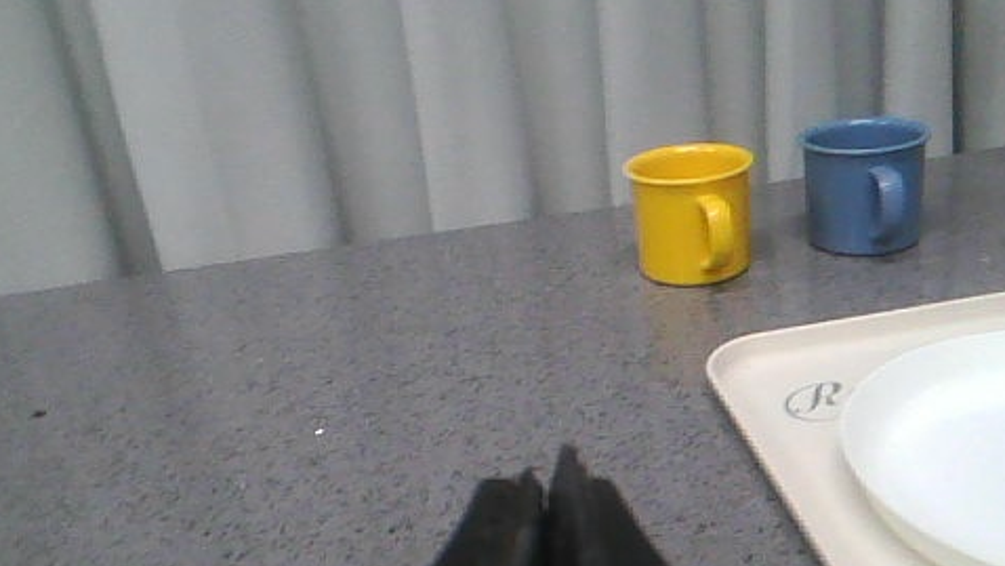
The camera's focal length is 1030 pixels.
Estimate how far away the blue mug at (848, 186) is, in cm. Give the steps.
Actual size ≈ 6.7 cm
Opposite edges: (806, 186), (921, 186)
Size in pixels = 921 − 806 = 115 px
Distance from the camera = focal length × actual size / size in pixels = 1030 × 6.7 / 115 = 60.0 cm
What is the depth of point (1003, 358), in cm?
46.5
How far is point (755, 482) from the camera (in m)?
0.424
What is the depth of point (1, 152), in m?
0.709
